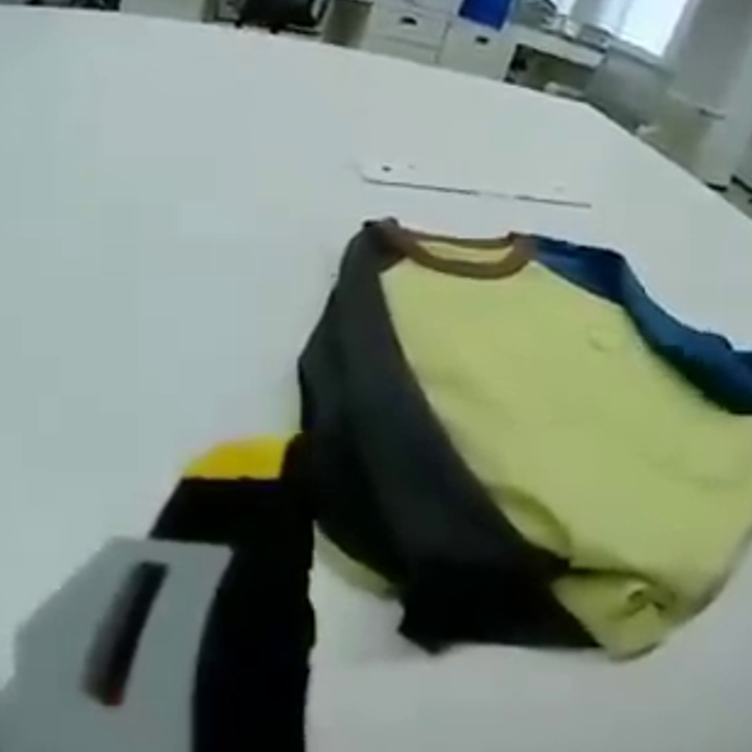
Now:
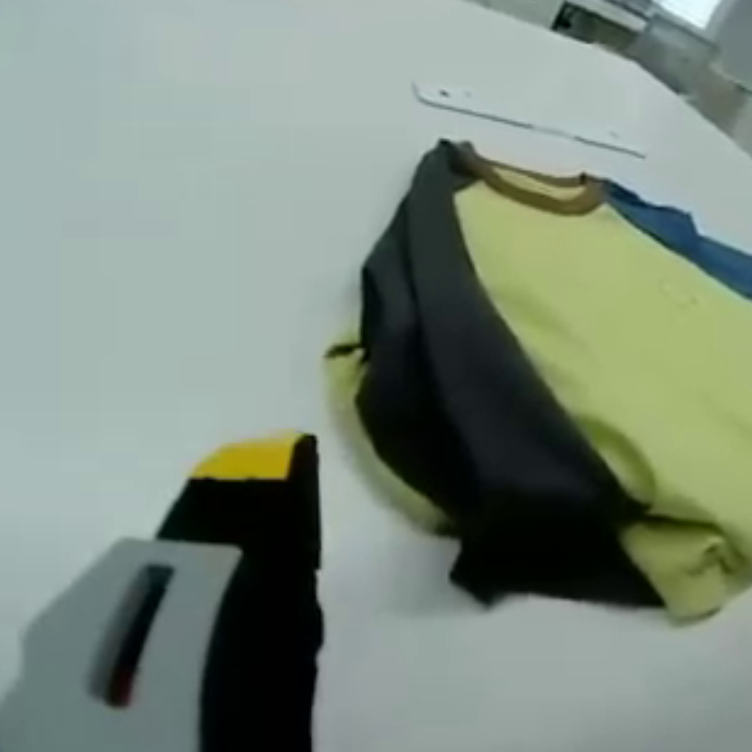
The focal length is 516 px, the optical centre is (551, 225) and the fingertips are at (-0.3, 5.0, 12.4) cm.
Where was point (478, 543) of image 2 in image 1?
[415, 603]
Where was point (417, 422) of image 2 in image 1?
[351, 498]
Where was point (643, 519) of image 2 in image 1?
[568, 572]
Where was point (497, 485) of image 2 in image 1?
[423, 553]
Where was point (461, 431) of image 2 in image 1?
[386, 506]
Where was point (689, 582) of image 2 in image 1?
[622, 624]
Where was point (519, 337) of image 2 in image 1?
[439, 412]
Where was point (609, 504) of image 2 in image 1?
[529, 563]
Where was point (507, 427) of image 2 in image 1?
[429, 498]
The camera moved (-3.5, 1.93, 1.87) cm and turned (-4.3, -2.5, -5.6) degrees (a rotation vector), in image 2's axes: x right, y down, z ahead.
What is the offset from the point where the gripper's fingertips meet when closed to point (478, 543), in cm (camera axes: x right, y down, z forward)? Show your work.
In image 1: (415, 603)
Lens distortion: too large to triangulate
Depth ≈ 15.5 cm
Right of the camera ≈ -2.6 cm
Down from the camera ≈ 11.2 cm
Offset = (right, down, depth) - fingertips = (-2.6, 11.2, 15.5) - (-0.3, 5.0, 12.4) = (-2.3, 6.2, 3.1) cm
Between the fingers? no
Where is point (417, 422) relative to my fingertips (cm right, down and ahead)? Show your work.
In image 1: (351, 498)
Lens distortion: too large to triangulate
Depth ≈ 17.3 cm
Right of the camera ≈ -4.9 cm
Down from the camera ≈ 7.1 cm
Offset = (right, down, depth) - fingertips = (-4.9, 7.1, 17.3) - (-0.3, 5.0, 12.4) = (-4.6, 2.1, 4.9) cm
Between the fingers? no
